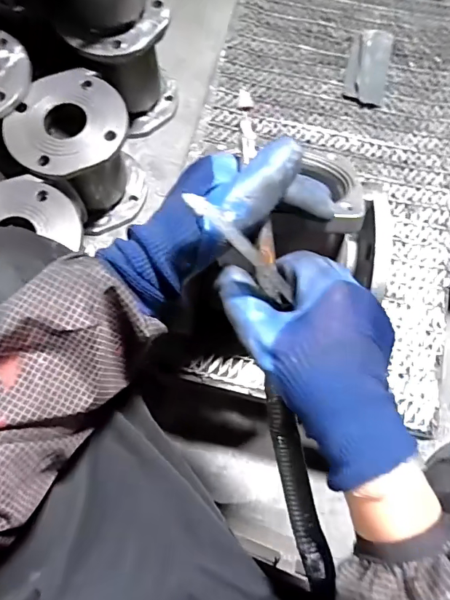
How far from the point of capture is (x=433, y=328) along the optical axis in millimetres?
548

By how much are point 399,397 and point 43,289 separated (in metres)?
0.439

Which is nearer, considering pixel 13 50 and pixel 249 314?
pixel 249 314

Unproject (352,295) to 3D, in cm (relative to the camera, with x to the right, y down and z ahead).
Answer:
(7.7, -0.3, 26.1)

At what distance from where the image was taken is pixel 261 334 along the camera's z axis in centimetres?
26.5

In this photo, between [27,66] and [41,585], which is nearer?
[41,585]

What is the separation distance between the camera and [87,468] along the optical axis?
1.015 ft

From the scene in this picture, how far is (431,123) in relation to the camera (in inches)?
25.27

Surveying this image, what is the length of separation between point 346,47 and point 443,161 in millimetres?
239

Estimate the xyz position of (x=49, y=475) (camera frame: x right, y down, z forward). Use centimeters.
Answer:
(-11.0, 11.0, 27.1)

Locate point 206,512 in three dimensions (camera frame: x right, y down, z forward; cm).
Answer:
(-1.5, 17.6, 35.8)

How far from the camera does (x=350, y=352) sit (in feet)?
0.812

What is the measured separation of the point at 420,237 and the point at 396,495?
0.443 meters

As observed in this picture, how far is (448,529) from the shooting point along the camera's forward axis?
0.786 feet

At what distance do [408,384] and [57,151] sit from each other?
1.877 ft

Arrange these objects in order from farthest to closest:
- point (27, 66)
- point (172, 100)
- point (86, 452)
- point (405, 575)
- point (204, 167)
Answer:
1. point (172, 100)
2. point (27, 66)
3. point (86, 452)
4. point (204, 167)
5. point (405, 575)

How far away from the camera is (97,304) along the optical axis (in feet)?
0.796

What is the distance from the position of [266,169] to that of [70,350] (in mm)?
159

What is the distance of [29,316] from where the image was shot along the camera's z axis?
0.771 ft

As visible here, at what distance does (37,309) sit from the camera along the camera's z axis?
0.237 metres

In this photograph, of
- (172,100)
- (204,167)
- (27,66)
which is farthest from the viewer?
(172,100)

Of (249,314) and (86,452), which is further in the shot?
(86,452)

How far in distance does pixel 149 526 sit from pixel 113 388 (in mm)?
129
